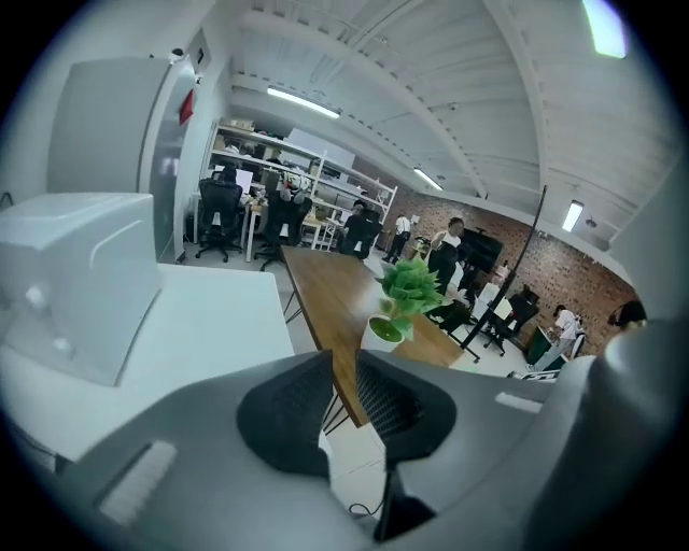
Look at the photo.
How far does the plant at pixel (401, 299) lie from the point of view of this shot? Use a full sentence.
Measured from the camera, the plant at pixel (401, 299) is 36.5 cm away.
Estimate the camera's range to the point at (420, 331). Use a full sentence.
The z-distance from the camera to the point at (420, 331) is 62.2 cm.
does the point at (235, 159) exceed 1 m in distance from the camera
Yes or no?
yes
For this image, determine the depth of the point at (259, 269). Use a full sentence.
In this image, the depth of the point at (259, 269) is roughly 201.4 cm.
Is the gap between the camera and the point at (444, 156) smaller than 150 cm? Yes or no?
no
